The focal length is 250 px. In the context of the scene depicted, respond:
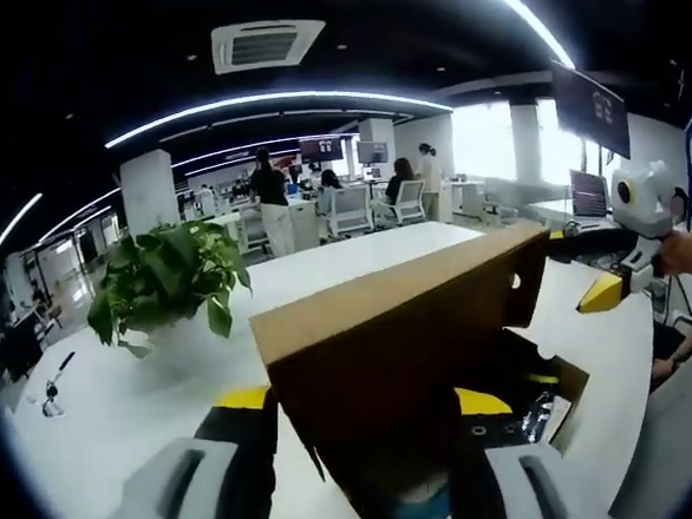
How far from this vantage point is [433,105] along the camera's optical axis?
4.207 metres

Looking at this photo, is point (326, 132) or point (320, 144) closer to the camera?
point (320, 144)

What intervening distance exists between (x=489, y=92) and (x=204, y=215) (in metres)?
6.071

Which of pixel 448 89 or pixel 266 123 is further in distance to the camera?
pixel 266 123

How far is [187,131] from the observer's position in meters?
3.729

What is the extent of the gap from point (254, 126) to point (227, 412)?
6.058 metres

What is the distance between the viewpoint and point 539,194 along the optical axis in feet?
10.420

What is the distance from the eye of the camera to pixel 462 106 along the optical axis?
419.1cm

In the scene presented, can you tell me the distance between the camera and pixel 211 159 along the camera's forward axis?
5233 mm

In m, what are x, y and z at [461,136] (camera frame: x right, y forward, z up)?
(2.377, 4.417, 2.672)

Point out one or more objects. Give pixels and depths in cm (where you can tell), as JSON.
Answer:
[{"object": "leafy plant", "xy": [170, 277], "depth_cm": 29.7}, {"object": "white bench", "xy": [117, 405]}]

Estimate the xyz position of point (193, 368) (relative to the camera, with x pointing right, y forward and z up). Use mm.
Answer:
(-327, 415, -221)

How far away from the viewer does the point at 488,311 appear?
0.246 metres

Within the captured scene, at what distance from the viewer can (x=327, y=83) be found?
10.997 ft

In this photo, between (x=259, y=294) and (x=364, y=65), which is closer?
(x=259, y=294)

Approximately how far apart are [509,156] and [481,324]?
4858mm

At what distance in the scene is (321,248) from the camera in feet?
3.488

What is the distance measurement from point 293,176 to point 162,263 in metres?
6.020
